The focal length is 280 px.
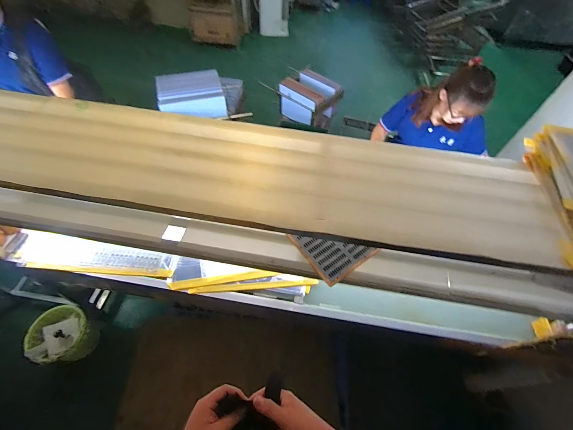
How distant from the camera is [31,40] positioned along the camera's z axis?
1.130 meters

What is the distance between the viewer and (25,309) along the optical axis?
145.6cm

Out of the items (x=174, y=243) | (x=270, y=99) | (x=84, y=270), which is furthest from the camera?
(x=270, y=99)

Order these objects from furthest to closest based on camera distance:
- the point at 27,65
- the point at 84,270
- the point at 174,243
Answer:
the point at 27,65
the point at 84,270
the point at 174,243

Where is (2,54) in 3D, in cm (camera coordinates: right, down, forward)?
(-114.1, -64.6, 110.9)

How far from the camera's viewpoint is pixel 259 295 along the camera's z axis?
3.212ft

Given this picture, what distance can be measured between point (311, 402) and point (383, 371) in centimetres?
39.0

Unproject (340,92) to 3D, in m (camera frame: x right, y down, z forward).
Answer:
(0.413, -0.929, 2.092)

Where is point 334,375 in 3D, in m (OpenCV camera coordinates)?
(0.243, 0.816, 1.403)

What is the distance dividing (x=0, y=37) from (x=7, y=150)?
2.297 feet

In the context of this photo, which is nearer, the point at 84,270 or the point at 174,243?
the point at 174,243

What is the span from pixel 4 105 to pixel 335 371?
1610mm

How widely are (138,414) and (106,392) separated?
0.295 meters

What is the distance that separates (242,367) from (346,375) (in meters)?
0.530

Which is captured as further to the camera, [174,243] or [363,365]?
[363,365]

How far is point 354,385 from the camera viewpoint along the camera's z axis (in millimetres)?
1366

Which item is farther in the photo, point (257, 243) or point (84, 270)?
point (84, 270)

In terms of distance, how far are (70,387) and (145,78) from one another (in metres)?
1.864

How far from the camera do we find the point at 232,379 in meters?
1.397

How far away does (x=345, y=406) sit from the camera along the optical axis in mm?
1332

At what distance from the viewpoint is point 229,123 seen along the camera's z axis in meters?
0.792

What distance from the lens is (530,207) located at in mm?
610

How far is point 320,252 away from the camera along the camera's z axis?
29.05 inches
